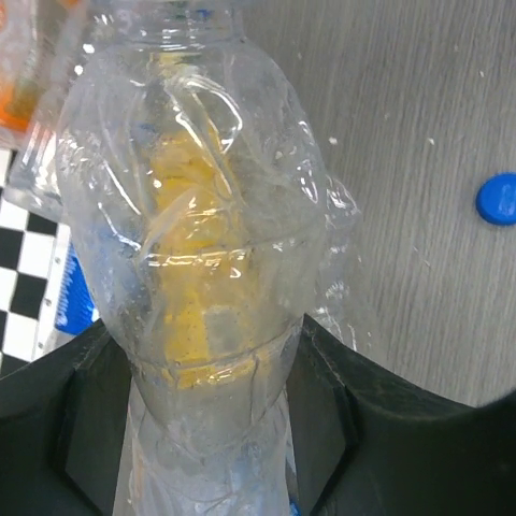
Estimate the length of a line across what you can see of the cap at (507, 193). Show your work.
Physical span ≈ 3.0 cm
Edges: (507, 172), (507, 225)
Span in the image = 225 - 172 = 53 px
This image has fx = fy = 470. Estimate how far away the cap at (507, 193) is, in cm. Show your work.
Distance = focal length * physical span / span in the image = 470 * 3.0 / 53 = 26.6 cm
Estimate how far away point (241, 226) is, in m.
0.088
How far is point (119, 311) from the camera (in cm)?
9.8
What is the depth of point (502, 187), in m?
0.265
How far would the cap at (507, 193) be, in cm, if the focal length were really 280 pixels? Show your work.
Distance = focal length * physical span / span in the image = 280 * 3.0 / 53 = 15.8 cm
